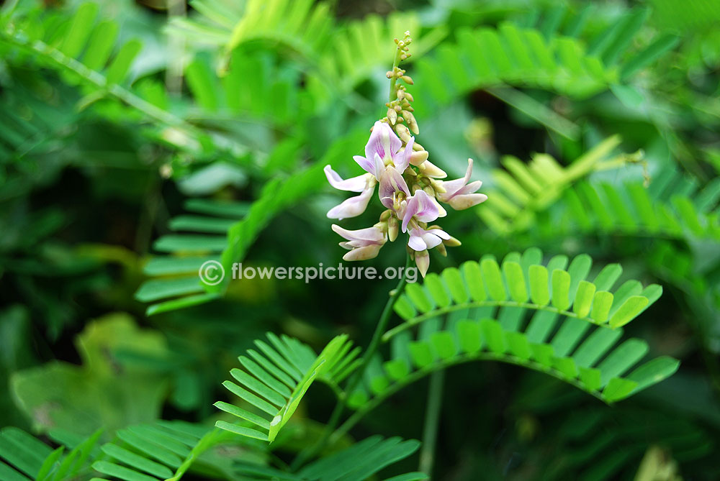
> depth check: the pink and white flower @ (384, 151) vs the plant stem @ (358, 372), which is farther
Between the plant stem @ (358, 372) and the pink and white flower @ (384, 151), the one that lies farther from the camera is the plant stem.
> Using depth, how far is the pink and white flower @ (384, 151) from the plant stem @ (358, 372)?
A string stretched from the pink and white flower @ (384, 151) to the plant stem @ (358, 372) would measure 7.7 cm.
> Tell me the distance from the viewpoint to the pale purple petal @ (360, 235).
The pale purple petal @ (360, 235) sits 23.0 cm from the camera.
> Checking: how far is the cluster of buds @ (400, 183) from my camera right now?
The distance from the camera to the cluster of buds @ (400, 183) is 22.6 cm.
> I'm trying to tell which is farther from the camera, the spot at pixel (649, 253) or the spot at pixel (421, 351).
Of the spot at pixel (649, 253) and the spot at pixel (421, 351), the more remote from the camera is the spot at pixel (649, 253).
